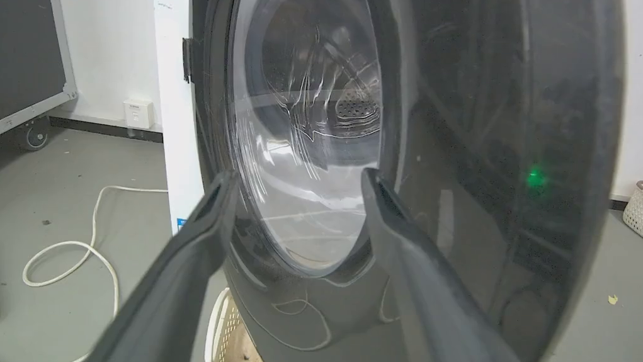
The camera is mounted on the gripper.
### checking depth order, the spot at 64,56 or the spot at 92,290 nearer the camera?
The spot at 92,290.

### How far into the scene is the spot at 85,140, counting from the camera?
42.5 in.

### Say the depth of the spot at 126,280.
25.0 in.

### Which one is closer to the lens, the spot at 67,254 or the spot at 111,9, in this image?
The spot at 67,254.

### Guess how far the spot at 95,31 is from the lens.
36.8 in.

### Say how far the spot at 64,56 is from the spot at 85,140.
11.9 in.

